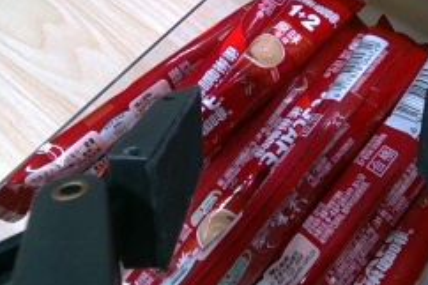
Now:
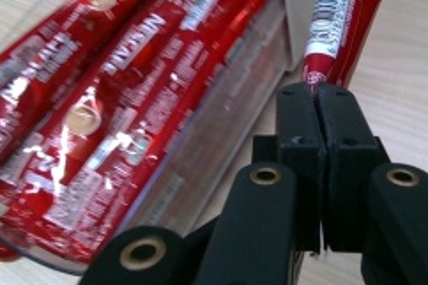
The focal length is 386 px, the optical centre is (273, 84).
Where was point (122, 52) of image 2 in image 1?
[290, 137]
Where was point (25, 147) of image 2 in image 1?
hidden
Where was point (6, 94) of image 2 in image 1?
hidden
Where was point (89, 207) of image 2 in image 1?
out of view
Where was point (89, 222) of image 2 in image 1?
out of view
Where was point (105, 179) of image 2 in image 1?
out of view
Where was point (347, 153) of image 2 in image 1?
on the gripper
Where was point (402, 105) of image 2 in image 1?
out of view
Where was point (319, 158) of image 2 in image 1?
on the gripper
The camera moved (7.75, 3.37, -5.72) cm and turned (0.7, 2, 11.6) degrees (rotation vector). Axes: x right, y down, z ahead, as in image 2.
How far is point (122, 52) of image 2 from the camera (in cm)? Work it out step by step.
In image 1: (290, 137)
Lens distortion: small
Without the rotation = (290, 137) rotated by (-0.7, -2, -11.6) degrees = (287, 139)
Shift in x = 287 - 122 = 165 px
Pixels from centre = 287 - 273 = 14 px
Depth = (focal length * move right - pixels from centre * move ahead) / shift = (386 * 7.75 - 14 * (-5.72)) / 165 = (2991.5 - (-80.08)) / 165 = 3071.58 / 165 = 18.6 cm
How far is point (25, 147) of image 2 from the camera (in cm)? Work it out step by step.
In image 1: hidden, so can't triangulate
Depth by eye ≈ 17.6 cm
